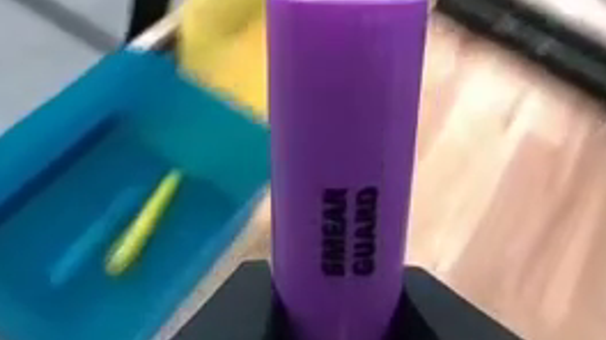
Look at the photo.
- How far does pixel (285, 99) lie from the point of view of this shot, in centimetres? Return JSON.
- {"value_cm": 8.1}
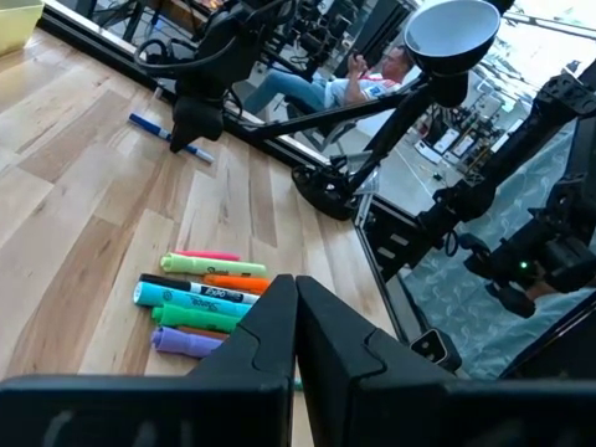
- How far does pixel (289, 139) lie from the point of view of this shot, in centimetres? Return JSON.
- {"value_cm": 84.6}
